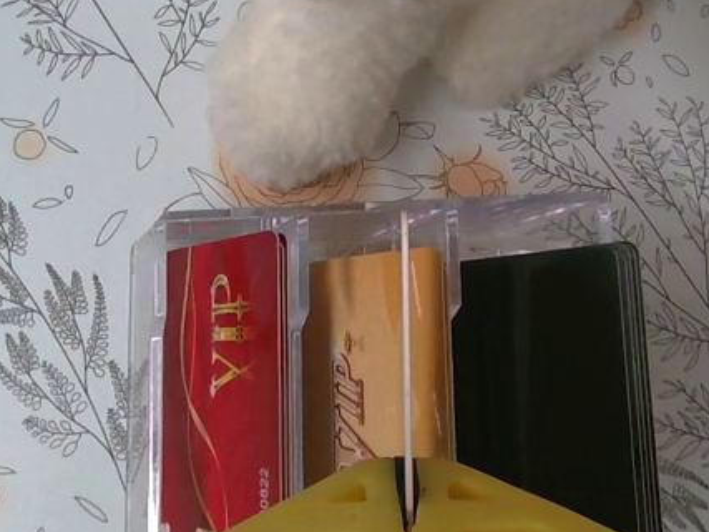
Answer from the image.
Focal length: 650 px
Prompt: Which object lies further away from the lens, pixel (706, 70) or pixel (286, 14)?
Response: Pixel (706, 70)

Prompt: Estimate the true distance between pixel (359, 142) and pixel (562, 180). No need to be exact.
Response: About 7 centimeters

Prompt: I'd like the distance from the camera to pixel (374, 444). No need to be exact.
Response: About 15 centimeters

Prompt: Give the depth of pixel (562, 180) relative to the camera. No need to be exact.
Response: About 20 centimeters

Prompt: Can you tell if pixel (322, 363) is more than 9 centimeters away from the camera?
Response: Yes

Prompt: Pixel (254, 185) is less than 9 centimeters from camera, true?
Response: No

